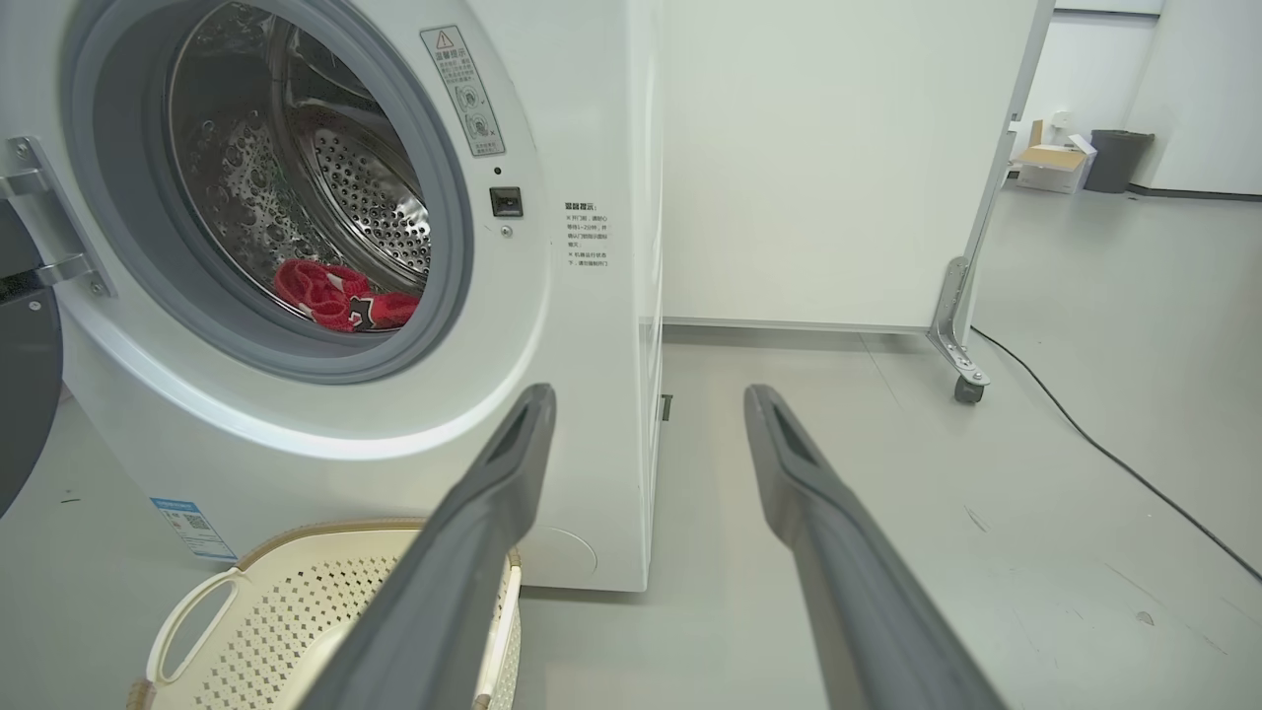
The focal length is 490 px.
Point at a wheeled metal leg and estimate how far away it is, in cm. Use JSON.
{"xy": [974, 381], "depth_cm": 81.7}
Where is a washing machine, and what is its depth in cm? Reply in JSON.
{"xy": [330, 185], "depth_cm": 65.2}
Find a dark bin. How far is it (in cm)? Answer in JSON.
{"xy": [1119, 144], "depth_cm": 224.3}
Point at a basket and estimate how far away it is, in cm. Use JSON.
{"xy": [304, 583], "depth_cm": 47.2}
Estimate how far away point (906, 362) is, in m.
0.951
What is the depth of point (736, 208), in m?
0.868
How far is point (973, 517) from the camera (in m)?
0.622
